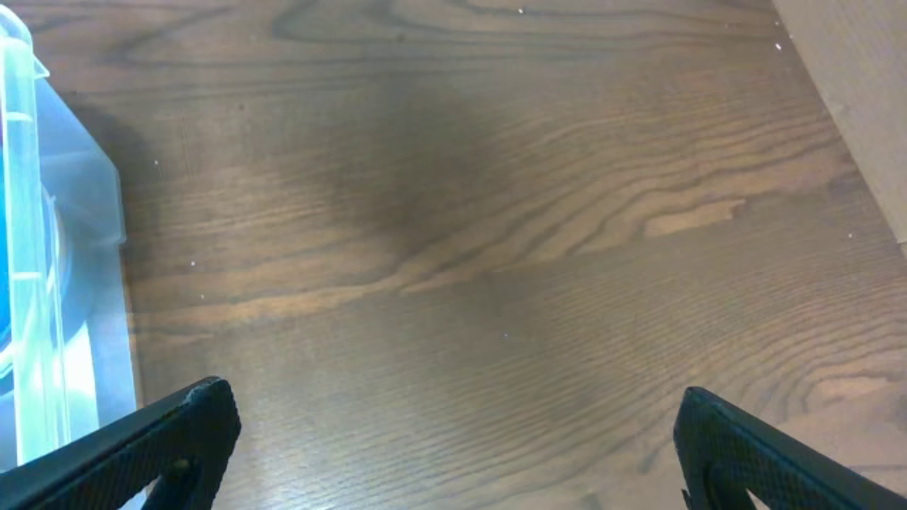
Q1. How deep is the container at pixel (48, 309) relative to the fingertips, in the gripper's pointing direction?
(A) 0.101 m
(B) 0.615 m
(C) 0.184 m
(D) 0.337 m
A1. (A)

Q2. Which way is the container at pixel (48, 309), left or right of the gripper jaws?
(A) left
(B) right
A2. (A)

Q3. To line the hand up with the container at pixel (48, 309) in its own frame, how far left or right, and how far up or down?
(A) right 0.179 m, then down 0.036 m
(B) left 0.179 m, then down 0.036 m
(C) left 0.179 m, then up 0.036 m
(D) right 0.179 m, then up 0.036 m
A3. (B)

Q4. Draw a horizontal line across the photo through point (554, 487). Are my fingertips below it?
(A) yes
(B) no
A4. (B)

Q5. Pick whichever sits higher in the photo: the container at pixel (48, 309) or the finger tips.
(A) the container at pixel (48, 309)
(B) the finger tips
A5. (A)

